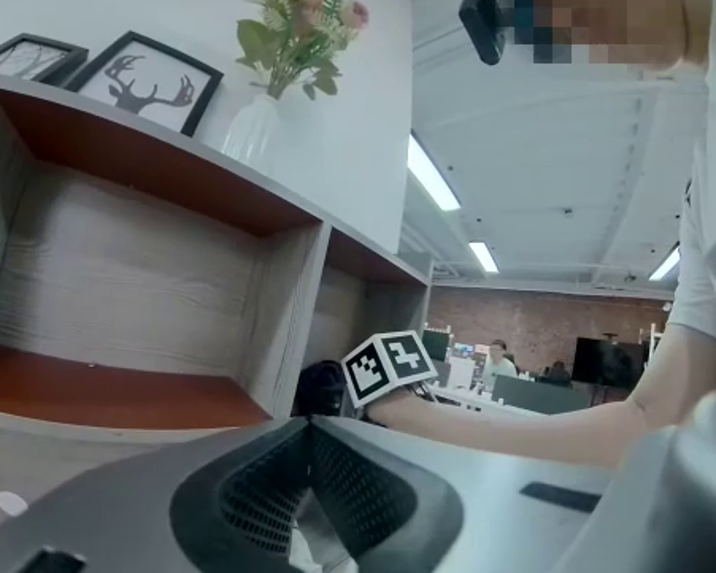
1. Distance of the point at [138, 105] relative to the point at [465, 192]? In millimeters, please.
3163 mm
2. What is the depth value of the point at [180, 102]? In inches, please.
7.6 in
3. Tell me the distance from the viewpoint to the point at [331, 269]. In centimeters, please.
42.1 cm
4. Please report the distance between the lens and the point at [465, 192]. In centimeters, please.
276.4 cm
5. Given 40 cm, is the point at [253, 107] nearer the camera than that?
yes
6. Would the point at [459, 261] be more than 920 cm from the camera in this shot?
no
